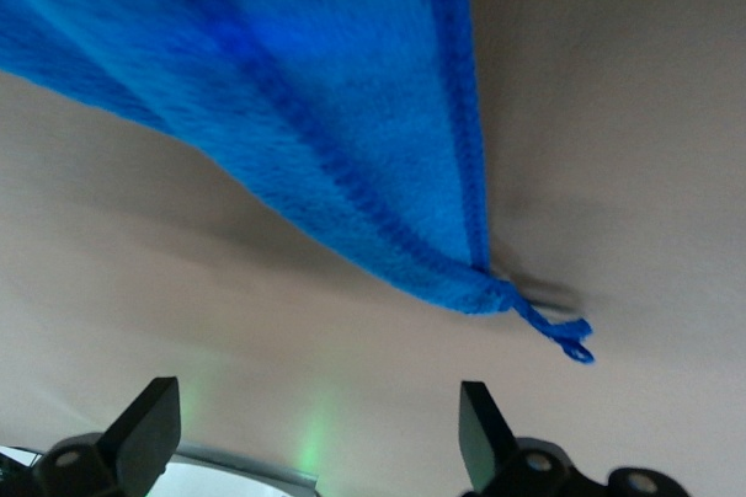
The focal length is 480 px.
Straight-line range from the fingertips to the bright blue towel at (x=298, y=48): twelve centimetres.
